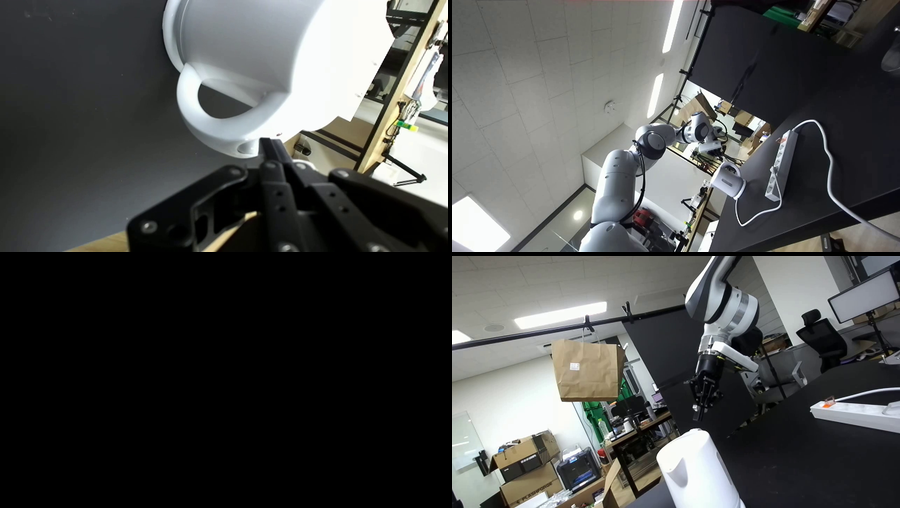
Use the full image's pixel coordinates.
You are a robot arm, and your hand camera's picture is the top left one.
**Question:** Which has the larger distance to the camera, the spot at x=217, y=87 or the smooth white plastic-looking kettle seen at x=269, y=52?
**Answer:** spot at x=217, y=87

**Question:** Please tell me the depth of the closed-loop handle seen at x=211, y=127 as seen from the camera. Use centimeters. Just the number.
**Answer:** 21.1

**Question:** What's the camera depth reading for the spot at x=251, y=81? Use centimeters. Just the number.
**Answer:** 21.5

